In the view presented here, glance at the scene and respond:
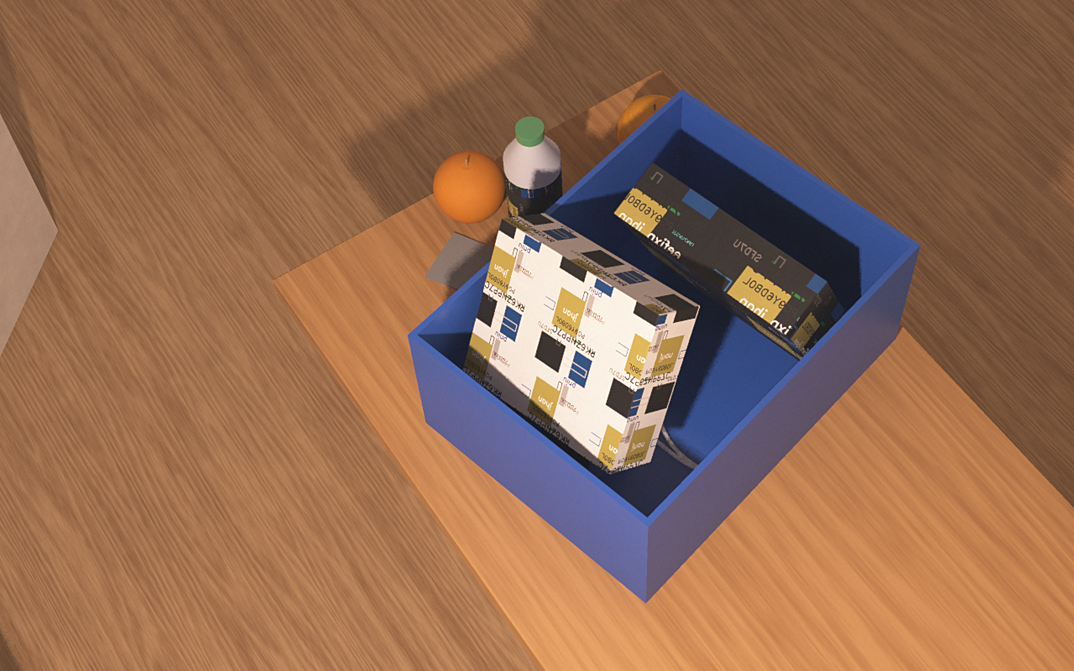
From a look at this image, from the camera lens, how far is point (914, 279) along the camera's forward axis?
2.57m

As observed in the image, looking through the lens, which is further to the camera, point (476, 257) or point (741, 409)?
point (476, 257)

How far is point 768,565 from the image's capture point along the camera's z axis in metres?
1.59

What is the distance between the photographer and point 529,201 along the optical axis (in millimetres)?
1751

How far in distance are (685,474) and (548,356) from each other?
216 millimetres

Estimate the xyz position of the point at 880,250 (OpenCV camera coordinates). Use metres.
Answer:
(0.340, -0.084, 1.624)

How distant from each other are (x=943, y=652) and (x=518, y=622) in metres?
0.40

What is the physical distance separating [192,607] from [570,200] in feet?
3.33

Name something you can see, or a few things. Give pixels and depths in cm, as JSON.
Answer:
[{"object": "tile", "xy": [459, 261], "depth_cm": 179.8}]

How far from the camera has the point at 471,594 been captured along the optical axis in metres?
2.33

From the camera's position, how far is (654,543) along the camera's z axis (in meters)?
1.48

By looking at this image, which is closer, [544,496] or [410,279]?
[544,496]

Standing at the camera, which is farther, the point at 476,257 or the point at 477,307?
the point at 476,257

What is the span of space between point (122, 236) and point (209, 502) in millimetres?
525

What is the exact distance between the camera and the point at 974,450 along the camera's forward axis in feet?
5.42

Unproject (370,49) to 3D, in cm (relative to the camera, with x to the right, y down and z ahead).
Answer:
(-29.2, -50.1, 288.1)

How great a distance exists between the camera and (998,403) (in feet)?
8.04

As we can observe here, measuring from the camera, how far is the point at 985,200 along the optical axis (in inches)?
104.31
